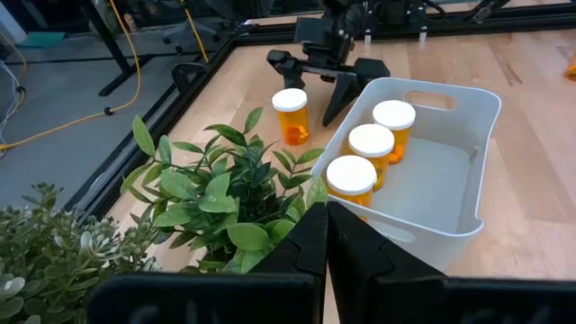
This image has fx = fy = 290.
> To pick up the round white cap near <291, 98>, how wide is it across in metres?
Roughly 0.043 metres
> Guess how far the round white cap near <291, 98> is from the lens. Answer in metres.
Roughly 0.365 metres
